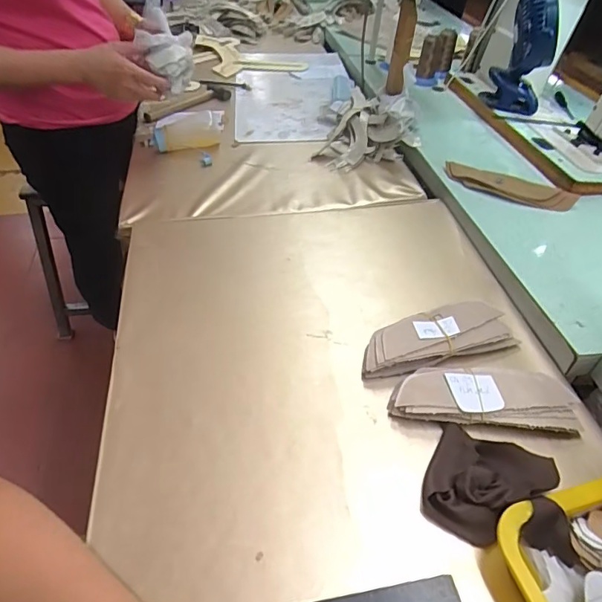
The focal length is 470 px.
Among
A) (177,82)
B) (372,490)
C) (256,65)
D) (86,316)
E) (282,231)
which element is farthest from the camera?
(86,316)

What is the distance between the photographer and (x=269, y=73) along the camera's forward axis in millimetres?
1255

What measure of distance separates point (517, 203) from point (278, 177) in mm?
413

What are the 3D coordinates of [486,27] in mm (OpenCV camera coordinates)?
(433, -640, 1096)

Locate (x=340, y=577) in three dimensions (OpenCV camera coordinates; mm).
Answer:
(33, 237, 402)

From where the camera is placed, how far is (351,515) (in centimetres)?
43.9

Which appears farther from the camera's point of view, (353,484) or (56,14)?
(56,14)

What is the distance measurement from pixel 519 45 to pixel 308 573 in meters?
1.006

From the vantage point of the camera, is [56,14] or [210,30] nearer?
[56,14]

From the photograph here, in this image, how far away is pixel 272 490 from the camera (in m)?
0.449

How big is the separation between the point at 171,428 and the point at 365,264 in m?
0.353

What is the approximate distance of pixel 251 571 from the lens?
401 millimetres

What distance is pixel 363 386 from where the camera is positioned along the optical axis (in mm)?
540

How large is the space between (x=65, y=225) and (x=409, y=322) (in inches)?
32.83

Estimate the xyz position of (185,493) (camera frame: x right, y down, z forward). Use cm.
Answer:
(-10.9, 18.1, 44.3)

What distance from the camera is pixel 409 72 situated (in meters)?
0.949

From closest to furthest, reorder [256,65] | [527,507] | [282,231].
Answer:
1. [527,507]
2. [282,231]
3. [256,65]

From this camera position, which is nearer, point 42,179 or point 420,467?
point 420,467

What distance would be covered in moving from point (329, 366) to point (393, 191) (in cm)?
40.3

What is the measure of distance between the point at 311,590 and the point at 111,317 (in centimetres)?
105.0

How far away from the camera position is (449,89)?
1.145 metres

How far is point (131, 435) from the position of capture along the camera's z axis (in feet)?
1.577

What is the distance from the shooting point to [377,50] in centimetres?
123.4
